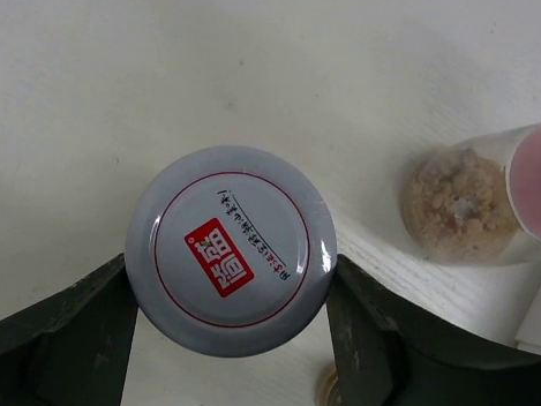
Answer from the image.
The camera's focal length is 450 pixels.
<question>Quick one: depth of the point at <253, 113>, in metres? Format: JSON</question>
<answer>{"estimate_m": 0.23}</answer>
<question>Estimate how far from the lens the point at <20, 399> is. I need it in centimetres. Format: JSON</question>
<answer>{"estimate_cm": 7}</answer>
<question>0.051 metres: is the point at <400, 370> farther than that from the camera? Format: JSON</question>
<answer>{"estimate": true}</answer>
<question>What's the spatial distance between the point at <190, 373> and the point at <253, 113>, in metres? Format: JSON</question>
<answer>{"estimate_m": 0.13}</answer>
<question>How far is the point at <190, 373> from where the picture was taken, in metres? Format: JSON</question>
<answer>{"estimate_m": 0.21}</answer>
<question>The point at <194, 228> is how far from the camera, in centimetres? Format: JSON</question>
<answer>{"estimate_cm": 12}</answer>
